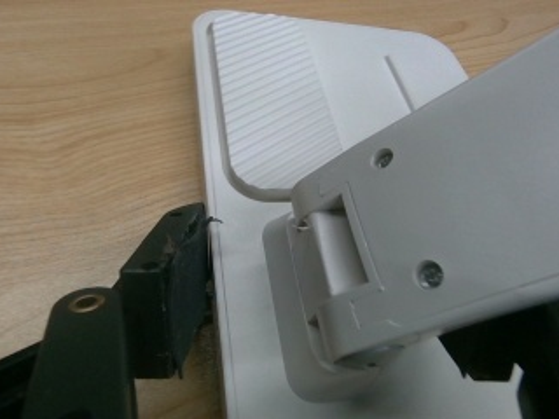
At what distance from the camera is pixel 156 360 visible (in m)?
0.07

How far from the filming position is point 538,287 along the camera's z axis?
5.6 cm

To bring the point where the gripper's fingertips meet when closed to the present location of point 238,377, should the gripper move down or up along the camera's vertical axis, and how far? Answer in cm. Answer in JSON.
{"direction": "down", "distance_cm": 3.0}

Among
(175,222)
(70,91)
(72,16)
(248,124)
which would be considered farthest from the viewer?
(72,16)

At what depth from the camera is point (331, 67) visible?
0.16m

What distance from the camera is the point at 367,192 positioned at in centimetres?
7.5

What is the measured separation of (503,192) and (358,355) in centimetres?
3.8

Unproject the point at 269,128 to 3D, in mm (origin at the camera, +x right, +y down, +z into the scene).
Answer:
(-3, -27, 125)

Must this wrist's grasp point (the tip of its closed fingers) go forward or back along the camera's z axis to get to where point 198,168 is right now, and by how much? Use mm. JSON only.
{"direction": "forward", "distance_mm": 21}

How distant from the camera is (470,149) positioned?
0.07 m

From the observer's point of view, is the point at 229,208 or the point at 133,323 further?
the point at 229,208

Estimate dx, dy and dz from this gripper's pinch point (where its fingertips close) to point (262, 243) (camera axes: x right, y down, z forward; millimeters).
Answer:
(-11, 1, -12)

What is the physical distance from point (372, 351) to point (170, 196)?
0.276ft

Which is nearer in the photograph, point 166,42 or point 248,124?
point 248,124

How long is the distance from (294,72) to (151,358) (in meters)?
0.12

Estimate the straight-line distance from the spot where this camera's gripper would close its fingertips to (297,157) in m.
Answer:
0.03

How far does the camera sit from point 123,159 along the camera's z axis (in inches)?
5.18

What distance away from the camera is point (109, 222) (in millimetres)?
118

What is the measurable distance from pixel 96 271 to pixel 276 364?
6.0 cm

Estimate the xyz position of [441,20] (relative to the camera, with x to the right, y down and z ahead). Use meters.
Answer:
(0.094, -0.111, 0.223)

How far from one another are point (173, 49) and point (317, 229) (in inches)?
4.97

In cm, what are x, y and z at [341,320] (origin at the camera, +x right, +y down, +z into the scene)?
(1.2, 2.1, 7.2)

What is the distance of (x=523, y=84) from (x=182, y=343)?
0.08 m

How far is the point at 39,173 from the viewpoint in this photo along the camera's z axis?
0.12 m

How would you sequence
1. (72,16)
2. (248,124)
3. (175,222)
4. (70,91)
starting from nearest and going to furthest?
(175,222)
(248,124)
(70,91)
(72,16)

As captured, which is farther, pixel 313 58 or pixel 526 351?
pixel 313 58

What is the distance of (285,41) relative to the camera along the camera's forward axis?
16.0 centimetres
